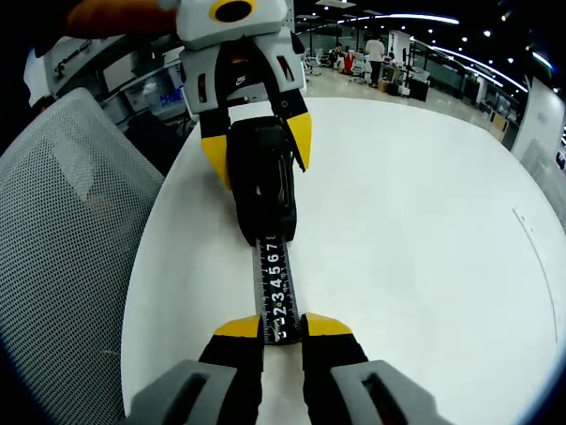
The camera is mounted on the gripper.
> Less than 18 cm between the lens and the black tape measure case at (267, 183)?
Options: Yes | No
Yes
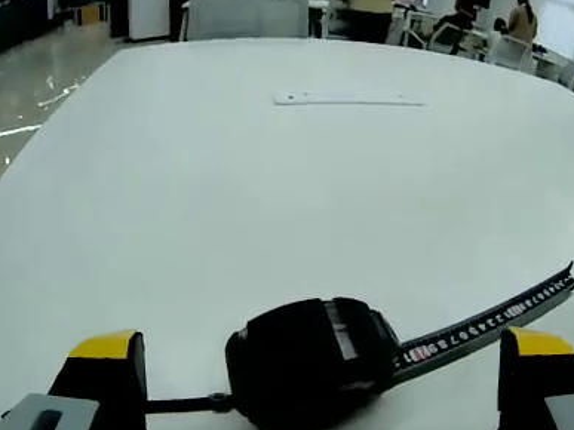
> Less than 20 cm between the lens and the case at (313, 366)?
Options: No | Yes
Yes
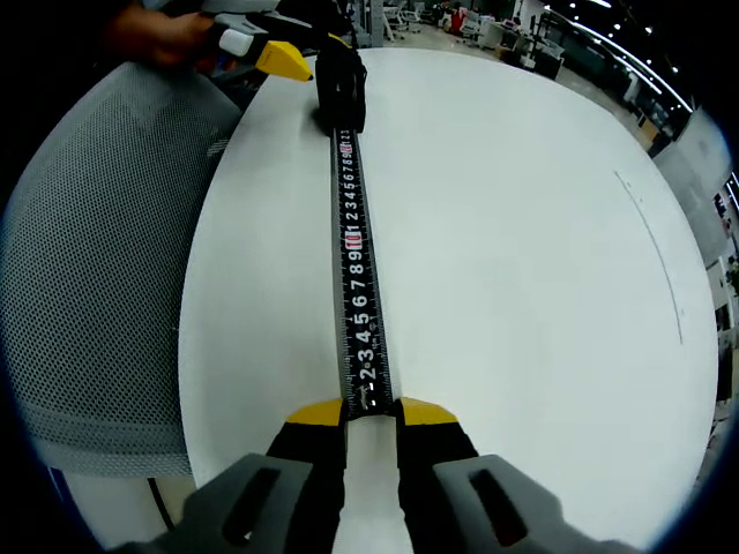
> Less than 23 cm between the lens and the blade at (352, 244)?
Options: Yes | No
Yes
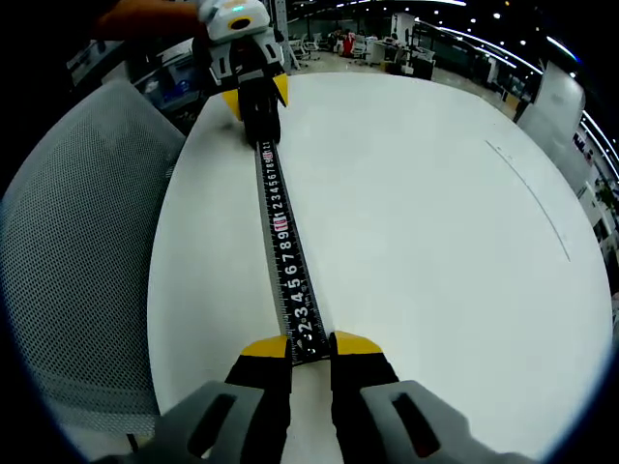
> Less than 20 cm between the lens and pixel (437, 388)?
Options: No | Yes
Yes
